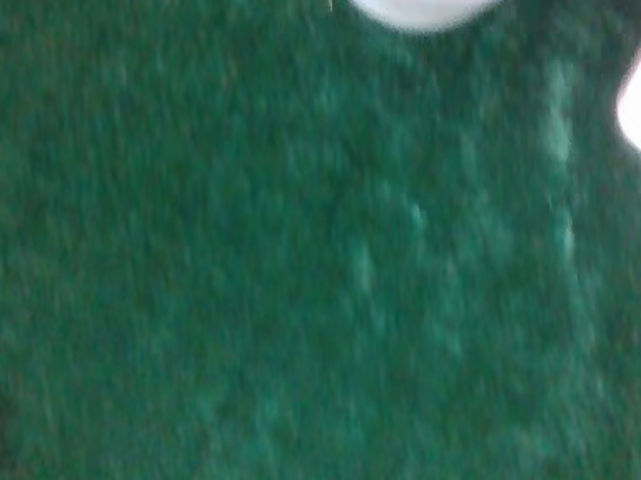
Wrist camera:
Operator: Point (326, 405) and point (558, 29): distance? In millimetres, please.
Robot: 153 mm
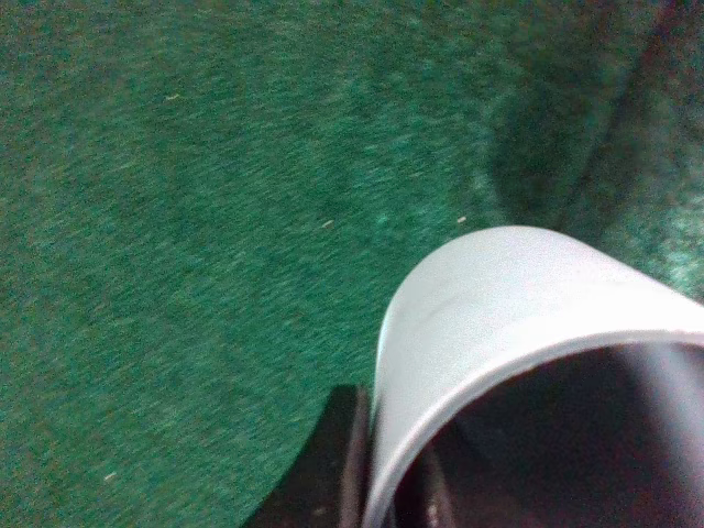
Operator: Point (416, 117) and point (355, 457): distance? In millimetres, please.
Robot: 179 mm
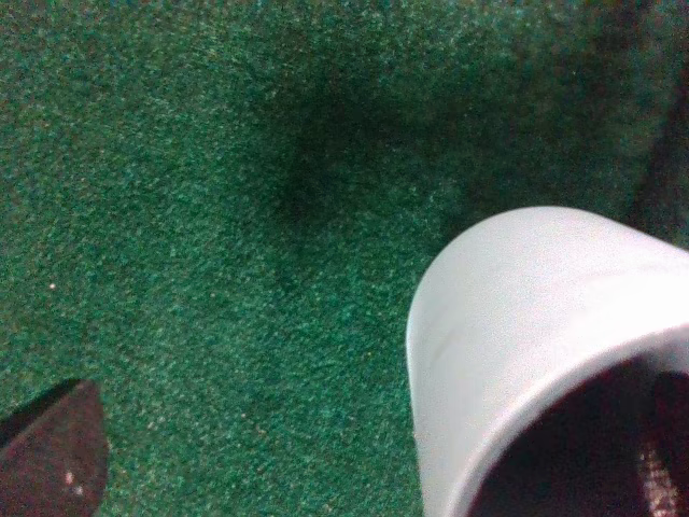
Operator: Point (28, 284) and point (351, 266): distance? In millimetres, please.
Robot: 96 mm
